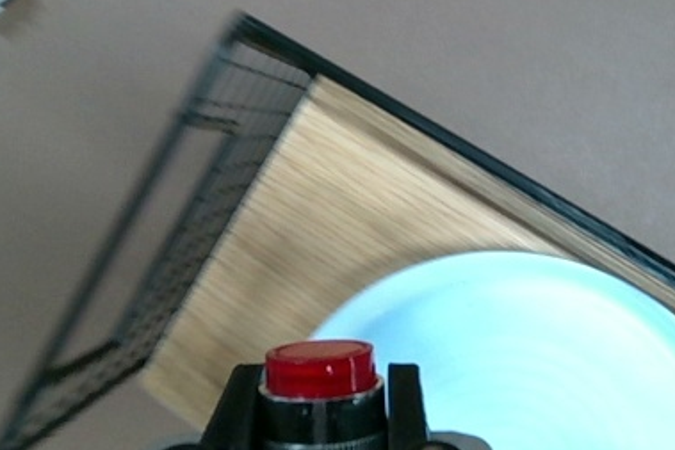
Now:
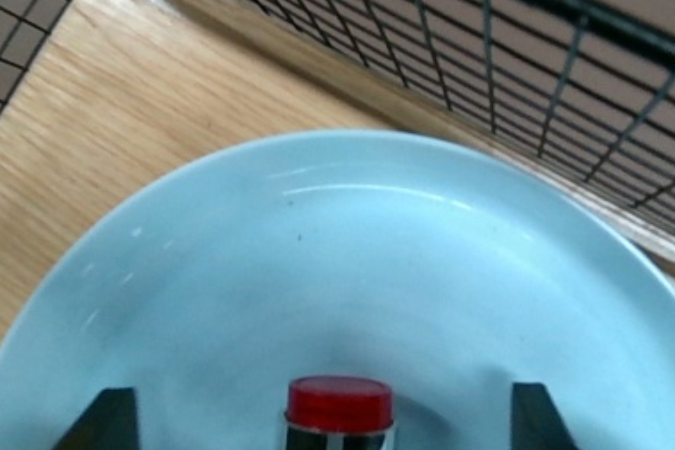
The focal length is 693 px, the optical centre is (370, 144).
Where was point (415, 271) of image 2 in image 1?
[547, 329]
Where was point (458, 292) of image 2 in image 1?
[574, 344]
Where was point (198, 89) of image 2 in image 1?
[392, 195]
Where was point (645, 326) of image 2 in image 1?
out of view
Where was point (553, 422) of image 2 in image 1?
on the gripper
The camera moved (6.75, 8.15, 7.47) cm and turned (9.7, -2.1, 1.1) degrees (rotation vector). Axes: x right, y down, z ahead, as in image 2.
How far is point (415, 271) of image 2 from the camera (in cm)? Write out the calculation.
In image 1: (547, 329)
Lens distortion: small
With the camera's turn undone = (547, 329) rotated by (-9.7, 2.1, -1.1) degrees = (591, 461)
Disparity in y = 461 - 271 = 190 px
Pixels from centre = 461 - 144 = 317 px
Depth = (focal length * move down - pixels from centre * move ahead) / disparity = (693 * 8.15 - 317 * 7.47) / 190 = (5647.95 - 2367.99) / 190 = 3279.96 / 190 = 17.3 cm
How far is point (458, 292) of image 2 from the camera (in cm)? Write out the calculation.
In image 1: (574, 344)
Lens distortion: small
With the camera's turn undone = (574, 344) rotated by (-9.7, 2.1, -1.1) degrees = (622, 478)
Disparity in y = 478 - 292 = 186 px
Pixels from centre = 478 - 144 = 334 px
Depth = (focal length * move down - pixels from centre * move ahead) / disparity = (693 * 8.15 - 334 * 7.47) / 186 = (5647.95 - 2494.98) / 186 = 3152.97 / 186 = 17.0 cm
